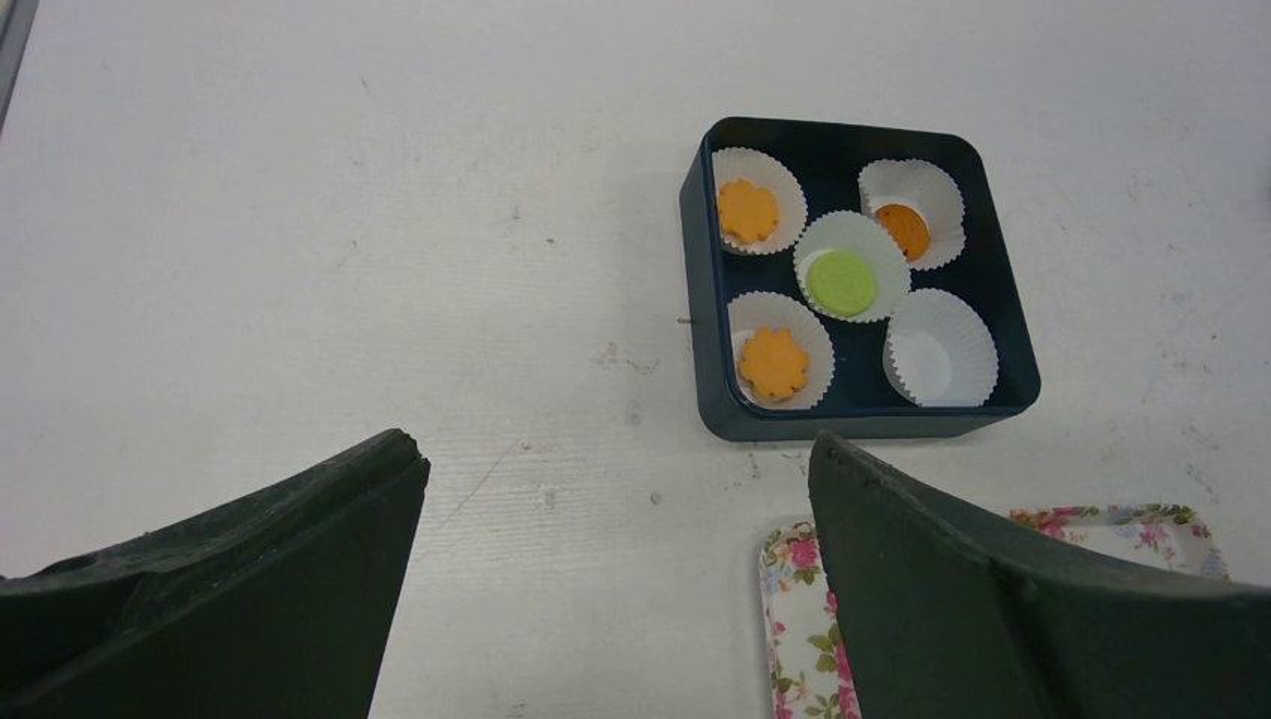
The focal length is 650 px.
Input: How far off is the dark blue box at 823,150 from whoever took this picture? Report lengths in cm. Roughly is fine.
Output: 42 centimeters.
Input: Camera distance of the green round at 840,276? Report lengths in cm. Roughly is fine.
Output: 42 centimeters.
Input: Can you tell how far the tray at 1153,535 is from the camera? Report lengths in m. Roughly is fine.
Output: 0.40 meters.
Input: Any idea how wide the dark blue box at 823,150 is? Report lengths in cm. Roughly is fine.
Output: 20 centimeters.
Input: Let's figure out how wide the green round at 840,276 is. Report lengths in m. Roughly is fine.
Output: 0.05 meters.
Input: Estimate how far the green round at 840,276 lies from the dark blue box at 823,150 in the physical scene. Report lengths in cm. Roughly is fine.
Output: 8 centimeters.
